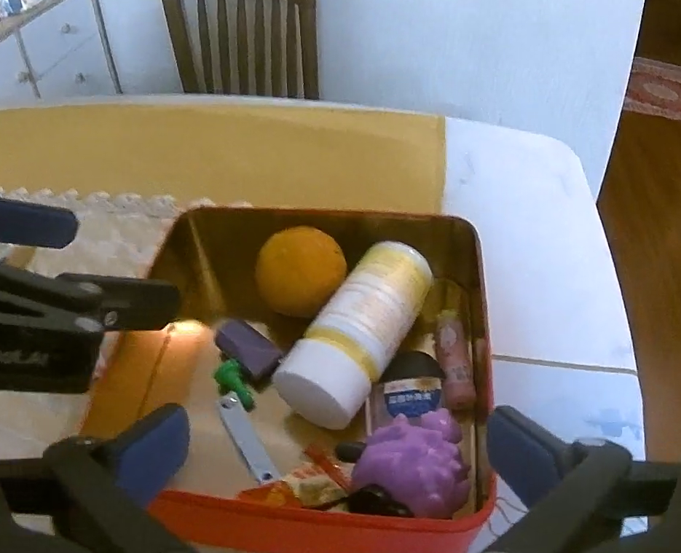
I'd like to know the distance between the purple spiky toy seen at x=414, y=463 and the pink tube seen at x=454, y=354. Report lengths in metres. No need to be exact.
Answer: 0.09m
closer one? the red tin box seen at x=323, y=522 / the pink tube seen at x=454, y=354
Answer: the red tin box
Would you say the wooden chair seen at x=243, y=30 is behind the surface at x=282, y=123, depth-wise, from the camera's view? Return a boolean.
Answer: true
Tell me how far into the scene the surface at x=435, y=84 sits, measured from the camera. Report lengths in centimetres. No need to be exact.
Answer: 118cm
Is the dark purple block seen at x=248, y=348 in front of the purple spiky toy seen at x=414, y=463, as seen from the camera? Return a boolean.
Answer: false
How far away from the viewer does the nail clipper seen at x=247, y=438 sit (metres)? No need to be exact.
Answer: 0.27m
